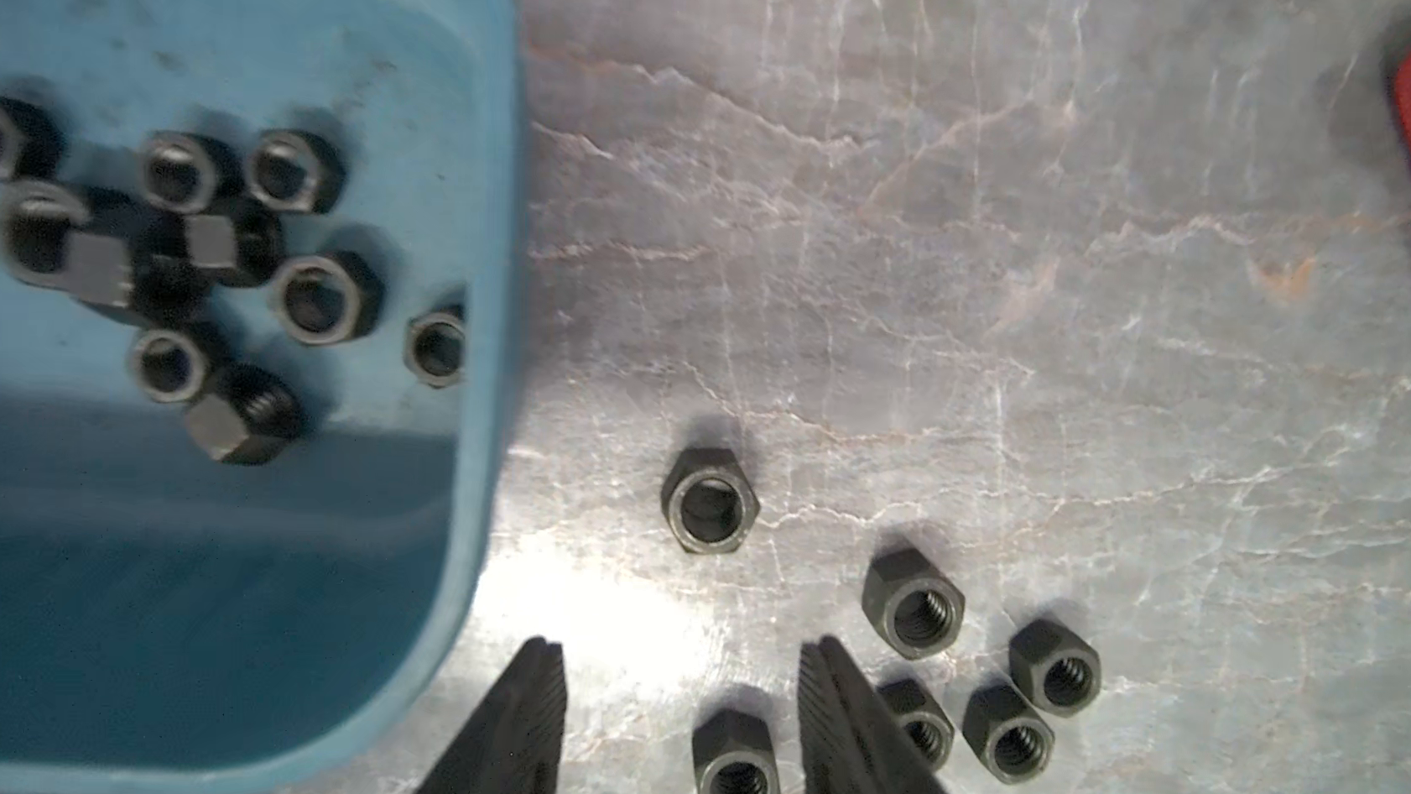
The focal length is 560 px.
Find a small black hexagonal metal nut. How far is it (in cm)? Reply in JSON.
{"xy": [910, 599], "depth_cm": 16.0}
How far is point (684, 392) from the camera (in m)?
0.156
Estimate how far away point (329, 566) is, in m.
0.148
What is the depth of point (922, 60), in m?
0.148
